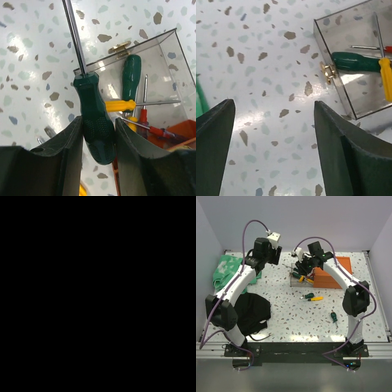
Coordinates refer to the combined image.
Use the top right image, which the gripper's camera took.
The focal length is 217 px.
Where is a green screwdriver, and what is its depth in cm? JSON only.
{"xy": [354, 62], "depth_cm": 34.4}
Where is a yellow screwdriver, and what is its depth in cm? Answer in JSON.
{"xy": [387, 81], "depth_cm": 31.8}
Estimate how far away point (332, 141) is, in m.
0.095
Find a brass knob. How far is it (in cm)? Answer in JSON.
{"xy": [328, 71], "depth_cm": 34.0}
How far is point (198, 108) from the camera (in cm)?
35.9
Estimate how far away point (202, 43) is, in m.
0.402
